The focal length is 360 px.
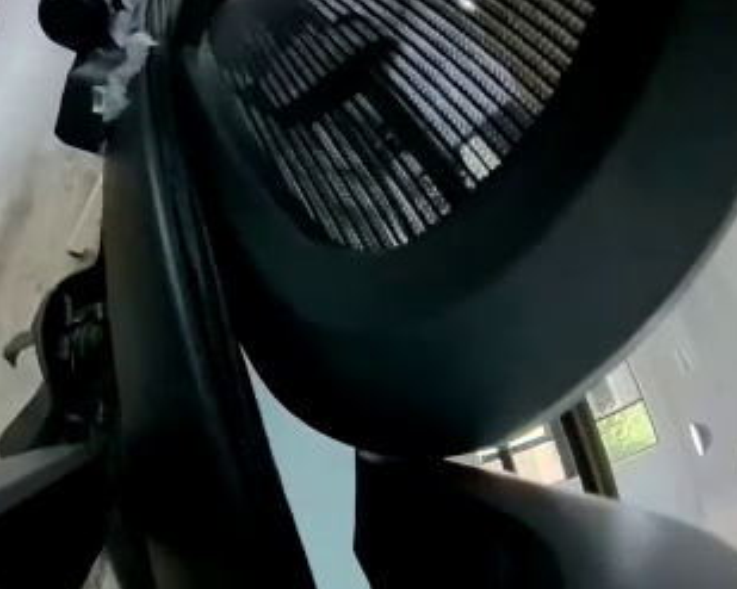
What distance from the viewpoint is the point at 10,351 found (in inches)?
16.24

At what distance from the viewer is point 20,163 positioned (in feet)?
2.863

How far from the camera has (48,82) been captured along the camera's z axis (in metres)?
1.144

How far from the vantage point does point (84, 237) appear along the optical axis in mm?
948

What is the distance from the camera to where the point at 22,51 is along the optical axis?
41.96 inches

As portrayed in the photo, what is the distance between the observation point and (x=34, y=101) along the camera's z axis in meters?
1.029

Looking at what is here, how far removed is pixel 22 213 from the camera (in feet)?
2.693
